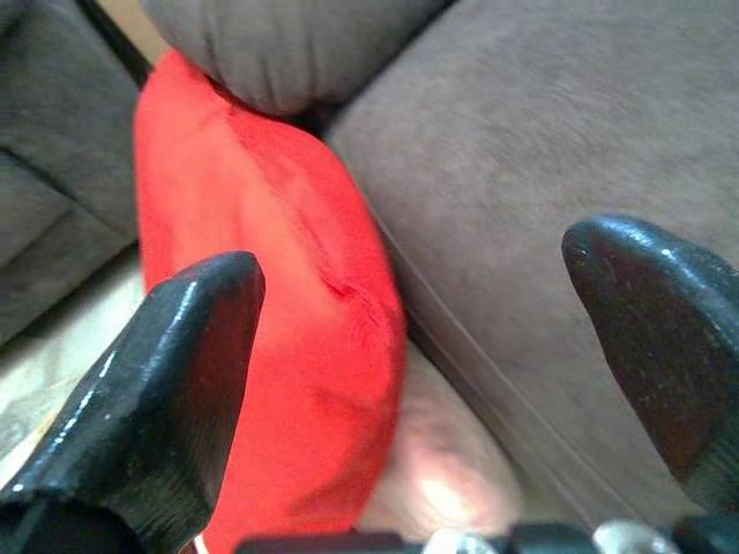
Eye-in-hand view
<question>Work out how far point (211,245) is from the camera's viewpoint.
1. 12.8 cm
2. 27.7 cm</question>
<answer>2. 27.7 cm</answer>
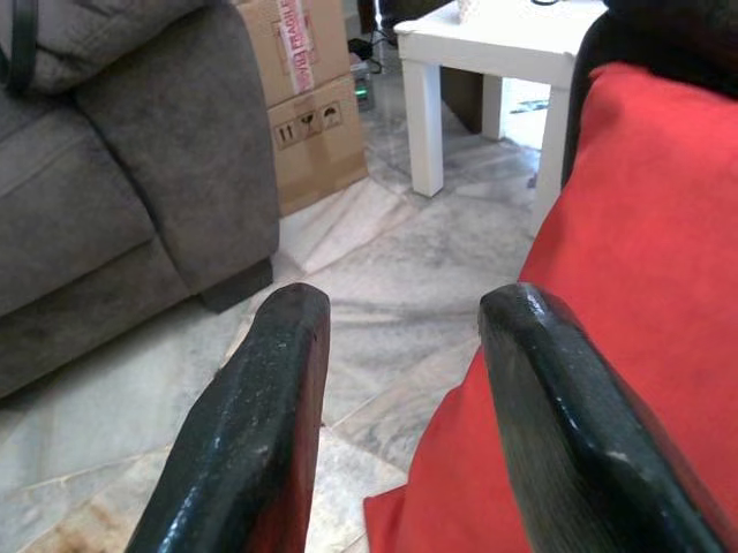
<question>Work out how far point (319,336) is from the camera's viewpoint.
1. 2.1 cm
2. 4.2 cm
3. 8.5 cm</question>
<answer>3. 8.5 cm</answer>
